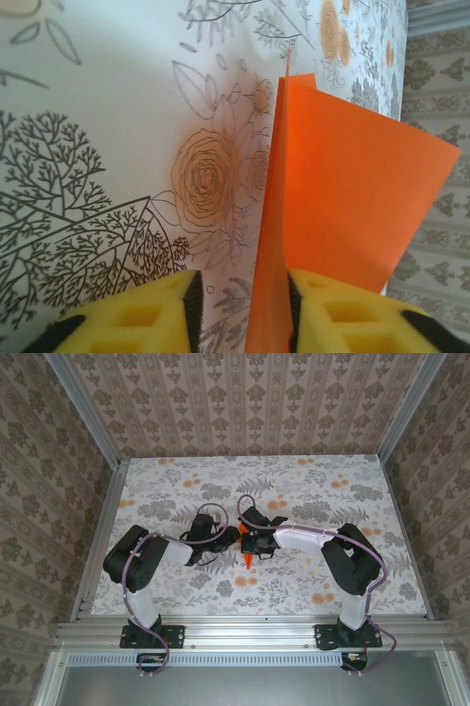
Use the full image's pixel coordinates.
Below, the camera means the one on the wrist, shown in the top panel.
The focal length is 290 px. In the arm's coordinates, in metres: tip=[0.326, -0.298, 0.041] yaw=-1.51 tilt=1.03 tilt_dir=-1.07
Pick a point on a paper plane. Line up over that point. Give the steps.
Paper plane: at (345, 199)
Where the gripper would land: (188, 266)
Offset right in the picture: about 0.037 m
Offset up in the picture: about 0.024 m
Picture right, in the arm's axes = (cos(yaw), sin(yaw)) = (cos(-1.51), sin(-1.51)) = (0.061, -0.998)
Picture up, in the arm's axes = (-sin(yaw), cos(yaw)) = (0.998, 0.061)
Move = offset right * picture right + offset up * picture up = 0.037 * (0.061, -0.998) + 0.024 * (0.998, 0.061) = (0.026, -0.035) m
New position = tip + move = (0.326, -0.298) + (0.026, -0.035) = (0.352, -0.333) m
Distance to move = sqrt(0.026^2 + (-0.035)^2) = 0.044 m
Lined up to begin with (within 0.02 m)? 0.044 >= 0.02, so no
